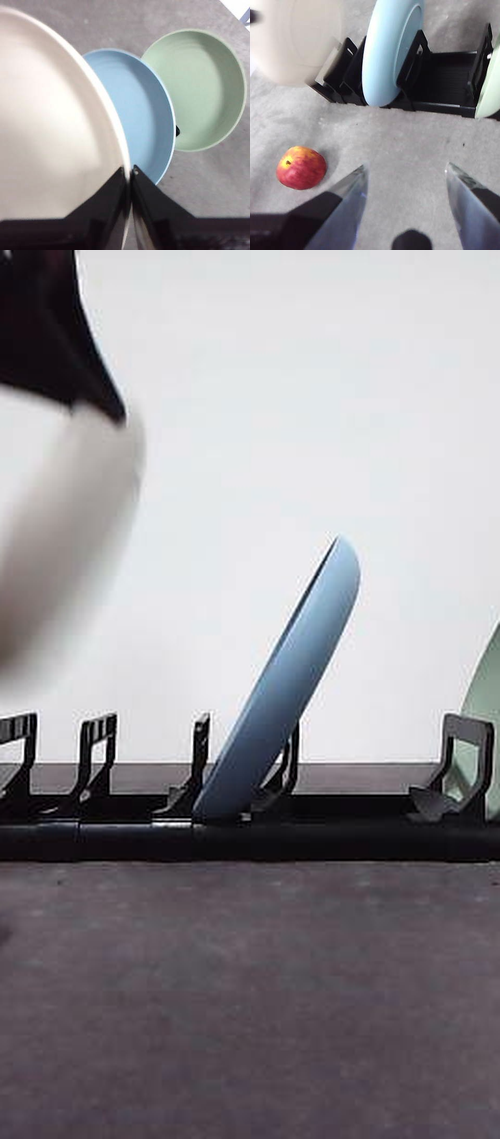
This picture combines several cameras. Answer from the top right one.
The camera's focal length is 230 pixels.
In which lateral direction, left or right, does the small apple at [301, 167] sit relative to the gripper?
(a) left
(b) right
a
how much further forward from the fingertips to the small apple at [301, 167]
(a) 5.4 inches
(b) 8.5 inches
b
